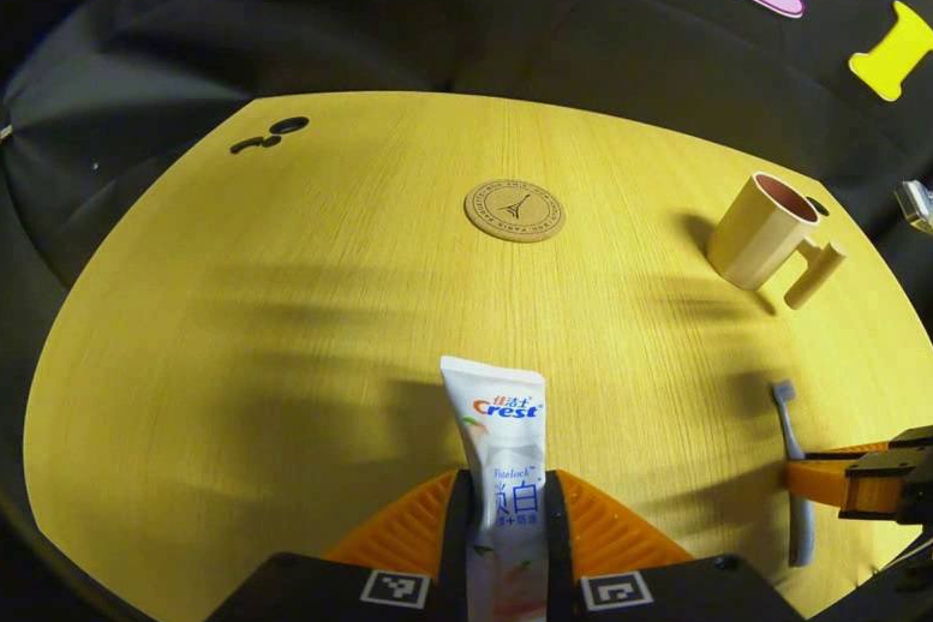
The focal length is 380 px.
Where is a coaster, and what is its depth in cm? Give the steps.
Pixel: (514, 210)
Edges: (463, 205), (565, 216)
Apparent size = √((565 - 463)² + (216 - 205)²) = 103 px
Real size ≈ 9.3 cm
Depth = focal length · real size / apparent size = 380 · 9.3 / 103 = 34.3 cm
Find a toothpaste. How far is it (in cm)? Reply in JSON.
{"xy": [503, 468], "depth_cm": 11.9}
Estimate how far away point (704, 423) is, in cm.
23.5
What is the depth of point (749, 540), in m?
0.178
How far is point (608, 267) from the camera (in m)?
0.315
